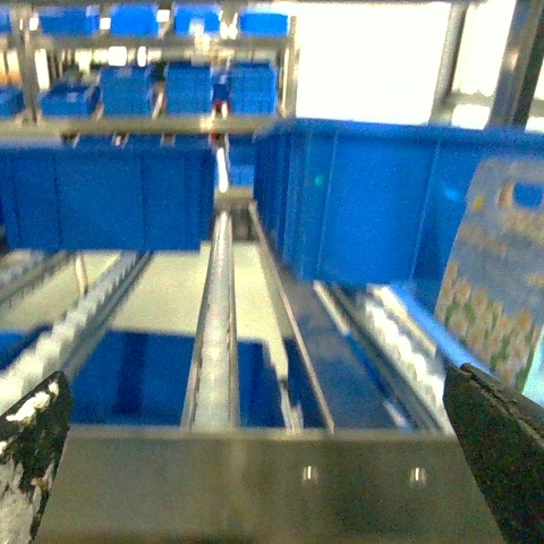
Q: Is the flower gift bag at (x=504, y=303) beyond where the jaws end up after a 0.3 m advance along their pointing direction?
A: no
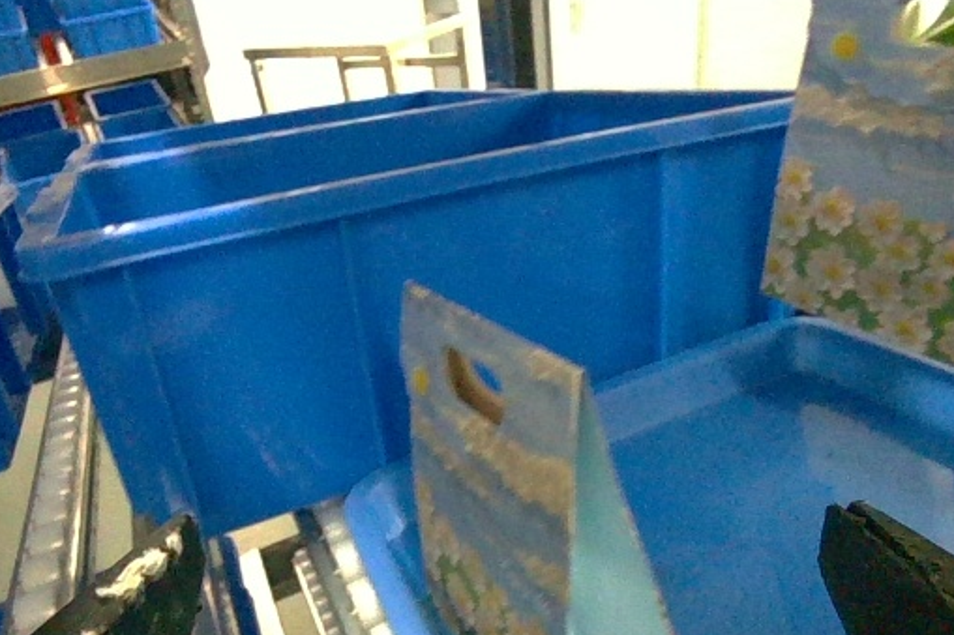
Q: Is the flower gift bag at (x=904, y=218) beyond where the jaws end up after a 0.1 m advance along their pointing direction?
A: yes
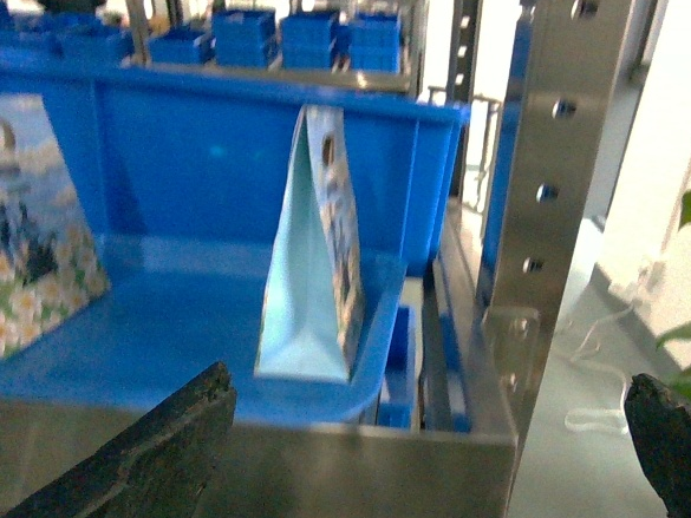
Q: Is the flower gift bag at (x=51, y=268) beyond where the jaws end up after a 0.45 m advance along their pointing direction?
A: no
